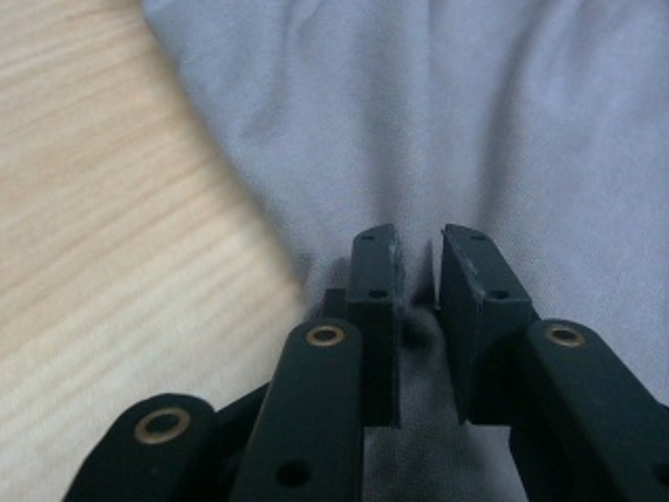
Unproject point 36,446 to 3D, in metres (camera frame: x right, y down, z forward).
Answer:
(-0.064, 0.042, 0.103)

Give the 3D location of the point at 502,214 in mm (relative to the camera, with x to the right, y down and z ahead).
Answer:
(42, -9, 111)

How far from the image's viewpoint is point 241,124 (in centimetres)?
13.4

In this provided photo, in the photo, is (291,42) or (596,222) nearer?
(596,222)

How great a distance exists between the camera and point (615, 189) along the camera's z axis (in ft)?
0.399

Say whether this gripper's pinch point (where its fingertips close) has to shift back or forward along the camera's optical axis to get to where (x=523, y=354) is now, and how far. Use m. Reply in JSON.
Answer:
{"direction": "back", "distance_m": 0.045}

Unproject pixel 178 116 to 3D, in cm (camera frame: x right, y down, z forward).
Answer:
(-5.0, -4.3, 15.1)

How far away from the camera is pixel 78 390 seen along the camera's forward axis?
0.109 meters

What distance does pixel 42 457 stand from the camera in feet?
0.335

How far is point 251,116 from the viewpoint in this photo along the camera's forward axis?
0.136 metres

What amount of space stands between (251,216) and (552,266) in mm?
76

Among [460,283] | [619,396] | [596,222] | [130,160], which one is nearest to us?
[619,396]

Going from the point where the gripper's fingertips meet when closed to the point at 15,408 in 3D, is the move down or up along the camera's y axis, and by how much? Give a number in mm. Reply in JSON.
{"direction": "down", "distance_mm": 28}

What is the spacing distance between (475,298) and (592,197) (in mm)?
69

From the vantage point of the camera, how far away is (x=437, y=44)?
0.533 feet

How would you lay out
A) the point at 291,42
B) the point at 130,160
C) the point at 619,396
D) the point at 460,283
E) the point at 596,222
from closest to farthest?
the point at 619,396, the point at 460,283, the point at 596,222, the point at 130,160, the point at 291,42

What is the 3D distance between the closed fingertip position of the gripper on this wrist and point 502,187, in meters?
0.035

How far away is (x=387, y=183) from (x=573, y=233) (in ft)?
0.160

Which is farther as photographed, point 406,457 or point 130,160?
point 130,160

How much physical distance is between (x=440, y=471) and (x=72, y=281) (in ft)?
0.336

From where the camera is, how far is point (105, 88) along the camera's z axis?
16.2cm

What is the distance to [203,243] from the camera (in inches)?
4.99

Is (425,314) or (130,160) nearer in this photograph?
(425,314)

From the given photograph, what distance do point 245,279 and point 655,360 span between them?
3.83 inches

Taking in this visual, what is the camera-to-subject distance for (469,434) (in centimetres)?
8.2

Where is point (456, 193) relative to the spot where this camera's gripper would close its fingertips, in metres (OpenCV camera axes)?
(0.012, -0.023, 0.006)
